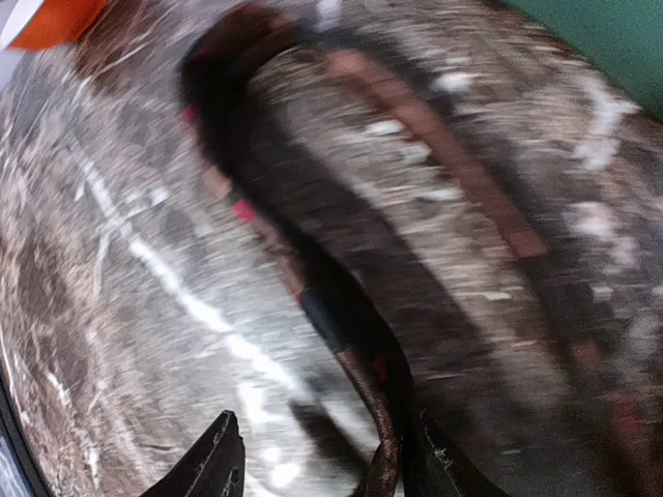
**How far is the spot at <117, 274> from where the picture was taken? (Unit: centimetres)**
14.9 cm

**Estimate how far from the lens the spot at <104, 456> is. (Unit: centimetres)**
14.2 cm

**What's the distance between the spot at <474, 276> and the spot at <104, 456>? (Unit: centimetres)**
19.5 cm

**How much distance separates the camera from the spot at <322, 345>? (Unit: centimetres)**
11.2 cm

